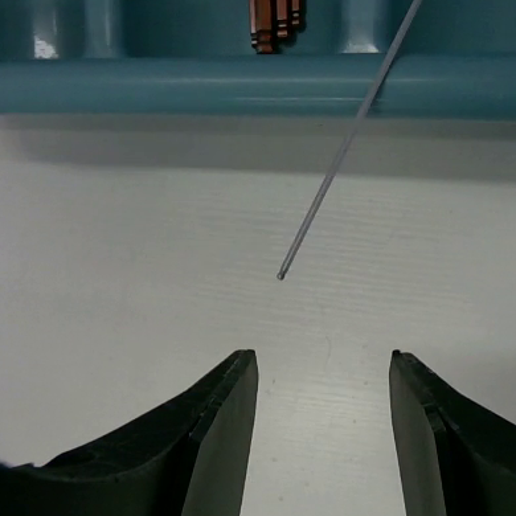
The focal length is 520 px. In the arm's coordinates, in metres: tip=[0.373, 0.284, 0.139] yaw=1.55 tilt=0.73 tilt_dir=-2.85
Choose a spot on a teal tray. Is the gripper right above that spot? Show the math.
Teal tray: pixel (144, 31)
Going straight down, the gripper lands at: (391, 289)
Offset right in the image ≈ -0.112 m
Offset up in the image ≈ 0.126 m
Image right, in the arm's axes = (cos(yaw), sin(yaw)) = (cos(1.55), sin(1.55)) = (0.021, 1.000)
Image up, in the arm's axes = (-sin(yaw), cos(yaw)) = (-1.000, 0.021)
Move = offset right * image right + offset up * image up = -0.112 * (0.021, 1.000) + 0.126 * (-1.000, 0.021) = (-0.128, -0.109) m
New position = tip + move = (0.373, 0.284) + (-0.128, -0.109) = (0.245, 0.175) m
Distance to move = sqrt((-0.128)^2 + (-0.109)^2) = 0.168 m
Lined up (within 0.02 m)? 0.168 >= 0.02, so no
